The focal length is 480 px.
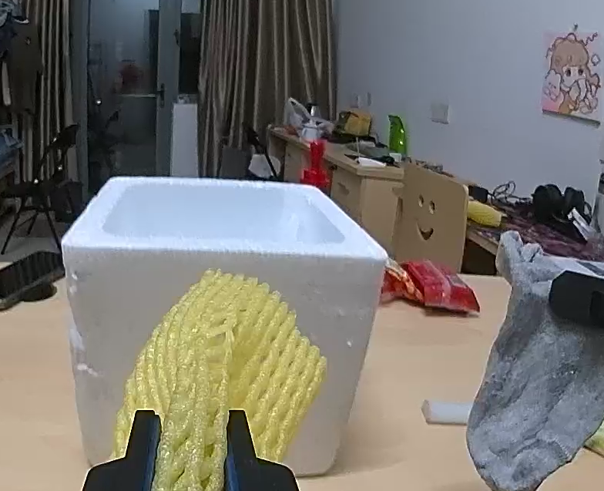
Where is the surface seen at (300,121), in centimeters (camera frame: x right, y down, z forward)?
(1.1, -81.6, 307.8)

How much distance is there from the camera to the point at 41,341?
400 mm

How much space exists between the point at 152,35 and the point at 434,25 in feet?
7.59

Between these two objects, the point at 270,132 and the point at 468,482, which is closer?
the point at 468,482

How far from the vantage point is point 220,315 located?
147mm

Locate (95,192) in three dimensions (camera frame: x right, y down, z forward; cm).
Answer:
(-171.9, -48.0, 372.7)

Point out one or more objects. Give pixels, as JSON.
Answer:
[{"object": "white foam box", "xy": [225, 260]}, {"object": "yellow foam net", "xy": [223, 352]}]

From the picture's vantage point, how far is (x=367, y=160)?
6.249 ft

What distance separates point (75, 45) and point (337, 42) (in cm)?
209.1

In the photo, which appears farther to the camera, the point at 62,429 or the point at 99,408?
the point at 62,429

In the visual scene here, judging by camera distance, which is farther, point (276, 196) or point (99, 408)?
point (276, 196)

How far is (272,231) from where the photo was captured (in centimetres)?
40.2

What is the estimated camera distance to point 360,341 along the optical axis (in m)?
0.27

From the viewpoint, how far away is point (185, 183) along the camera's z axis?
0.38 m

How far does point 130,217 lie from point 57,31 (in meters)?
3.61

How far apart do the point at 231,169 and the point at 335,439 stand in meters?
3.13

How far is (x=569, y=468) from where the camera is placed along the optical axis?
0.33 m

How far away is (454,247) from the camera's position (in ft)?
3.73
